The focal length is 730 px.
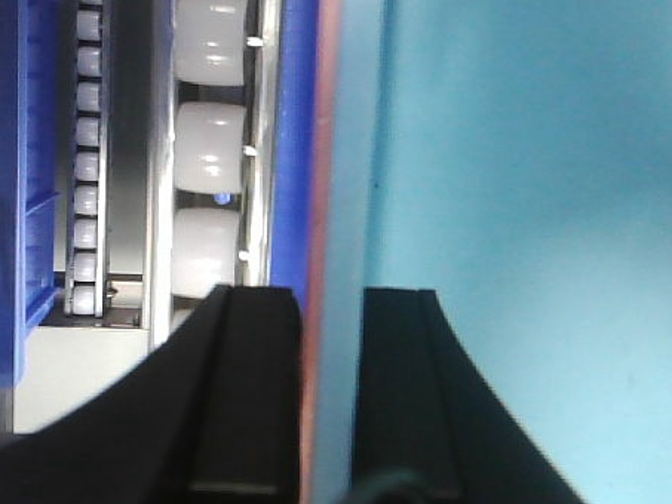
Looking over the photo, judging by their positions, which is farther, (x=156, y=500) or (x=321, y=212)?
(x=321, y=212)

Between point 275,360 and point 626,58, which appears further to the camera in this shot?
point 626,58

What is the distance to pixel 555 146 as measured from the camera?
6.86 inches

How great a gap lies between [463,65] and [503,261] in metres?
0.05

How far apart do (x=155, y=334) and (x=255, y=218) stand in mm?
55

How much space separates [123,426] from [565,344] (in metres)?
0.14

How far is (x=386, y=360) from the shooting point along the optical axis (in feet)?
0.32

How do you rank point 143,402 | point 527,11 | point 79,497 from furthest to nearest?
point 527,11 > point 143,402 > point 79,497

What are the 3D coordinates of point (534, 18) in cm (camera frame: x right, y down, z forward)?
(4.7, -5.5, 16.9)

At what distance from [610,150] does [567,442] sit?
0.249 ft

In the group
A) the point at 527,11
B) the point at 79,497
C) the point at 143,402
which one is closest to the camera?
the point at 79,497

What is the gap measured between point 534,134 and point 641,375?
2.70 inches

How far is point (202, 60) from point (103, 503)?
0.19 metres

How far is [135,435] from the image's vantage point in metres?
0.08

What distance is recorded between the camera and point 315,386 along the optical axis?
96 millimetres

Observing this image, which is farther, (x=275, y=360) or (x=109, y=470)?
(x=275, y=360)

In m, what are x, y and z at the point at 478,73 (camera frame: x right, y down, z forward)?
(0.034, -0.043, 0.172)

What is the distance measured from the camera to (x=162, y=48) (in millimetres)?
232

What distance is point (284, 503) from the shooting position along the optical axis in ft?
0.26

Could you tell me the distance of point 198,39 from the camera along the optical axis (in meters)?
0.23

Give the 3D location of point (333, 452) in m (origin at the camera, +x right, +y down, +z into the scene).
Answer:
(0.000, 0.023, 0.088)

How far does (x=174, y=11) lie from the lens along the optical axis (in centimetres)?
22.7

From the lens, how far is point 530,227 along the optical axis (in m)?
0.18
